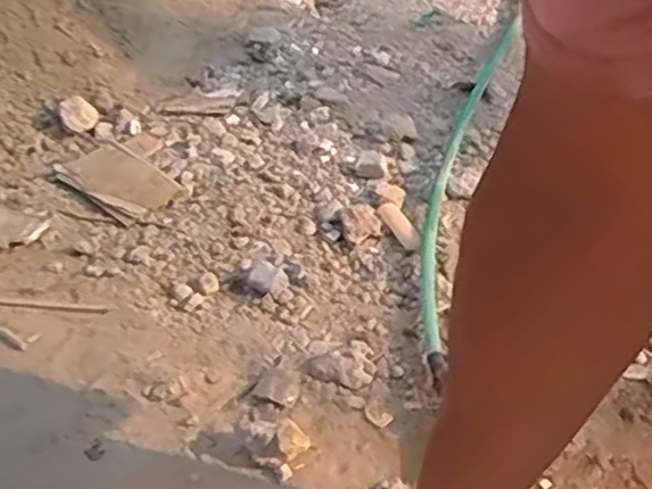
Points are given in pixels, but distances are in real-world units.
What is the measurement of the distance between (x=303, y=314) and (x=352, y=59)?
64.2 centimetres

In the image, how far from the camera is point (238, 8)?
5.198ft

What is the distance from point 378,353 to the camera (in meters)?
0.885

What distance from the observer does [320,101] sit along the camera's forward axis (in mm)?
1306

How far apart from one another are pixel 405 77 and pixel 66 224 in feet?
2.068

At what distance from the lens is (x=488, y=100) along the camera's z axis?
127.8cm

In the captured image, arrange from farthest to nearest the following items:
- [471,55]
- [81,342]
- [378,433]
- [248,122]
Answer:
[471,55] > [248,122] > [81,342] > [378,433]

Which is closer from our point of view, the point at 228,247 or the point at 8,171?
the point at 228,247

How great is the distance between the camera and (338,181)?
1144mm

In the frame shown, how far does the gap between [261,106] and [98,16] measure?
1.192 feet

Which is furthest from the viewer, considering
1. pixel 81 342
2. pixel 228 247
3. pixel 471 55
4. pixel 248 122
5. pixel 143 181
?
pixel 471 55

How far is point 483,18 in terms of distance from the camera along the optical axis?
1541 mm

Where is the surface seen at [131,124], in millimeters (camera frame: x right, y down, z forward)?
(-320, -198, 1292)

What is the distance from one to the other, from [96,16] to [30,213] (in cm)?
47.2

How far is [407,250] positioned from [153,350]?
35.2 cm

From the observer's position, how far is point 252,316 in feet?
3.119

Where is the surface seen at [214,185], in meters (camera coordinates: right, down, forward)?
(-0.164, -0.086, 1.151)

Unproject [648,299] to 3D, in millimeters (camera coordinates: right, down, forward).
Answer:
(146, 25, 345)

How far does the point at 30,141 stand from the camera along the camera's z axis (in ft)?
4.126

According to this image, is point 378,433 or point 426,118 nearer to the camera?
point 378,433

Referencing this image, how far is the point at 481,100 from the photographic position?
1.264 meters

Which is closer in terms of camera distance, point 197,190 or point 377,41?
point 197,190

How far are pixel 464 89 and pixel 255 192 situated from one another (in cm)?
43.0
